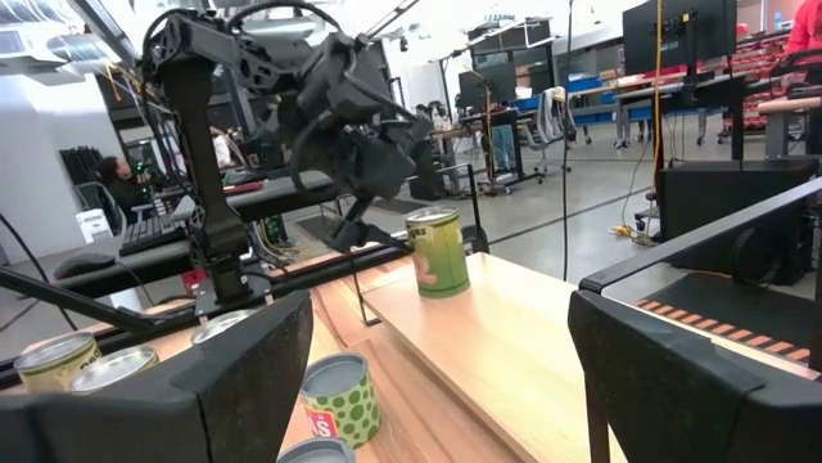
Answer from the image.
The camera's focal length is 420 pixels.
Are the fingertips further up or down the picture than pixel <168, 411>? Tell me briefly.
The fingertips are further up in the picture.

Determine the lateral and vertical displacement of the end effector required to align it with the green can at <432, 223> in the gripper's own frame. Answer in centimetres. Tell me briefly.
Move 1.8 centimetres to the right and 10.7 centimetres down.

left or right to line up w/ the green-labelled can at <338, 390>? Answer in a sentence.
Relative to my fingers, the green-labelled can at <338, 390> is on my left.

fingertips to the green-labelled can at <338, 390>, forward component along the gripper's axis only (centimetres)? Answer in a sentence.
Ignoring sideways offset, the green-labelled can at <338, 390> is ahead of the fingertips along the gripper's pointing direction by 18.3 centimetres.

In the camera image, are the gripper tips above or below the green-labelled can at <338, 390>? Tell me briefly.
The gripper tips appear above the green-labelled can at <338, 390> in the camera image.

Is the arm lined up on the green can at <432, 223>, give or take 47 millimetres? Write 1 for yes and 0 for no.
0

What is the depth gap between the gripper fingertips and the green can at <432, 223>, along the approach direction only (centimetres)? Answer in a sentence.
In the pointing direction, the distance still to close between the jaws and the green can at <432, 223> is 37.2 centimetres.

